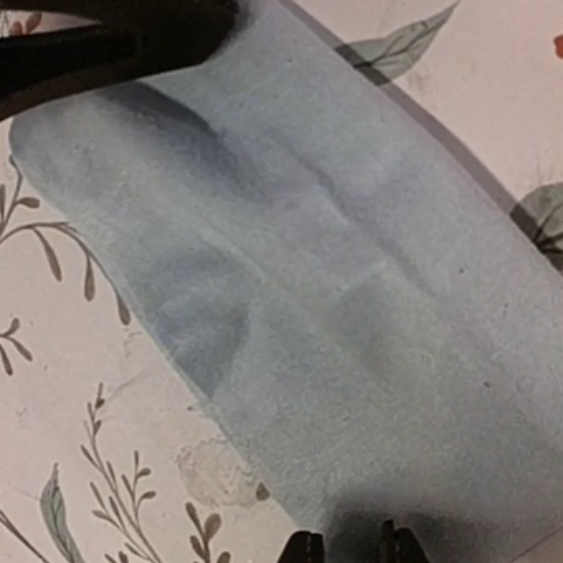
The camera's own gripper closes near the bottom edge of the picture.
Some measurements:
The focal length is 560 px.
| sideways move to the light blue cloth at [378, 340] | Right 0.5 cm |
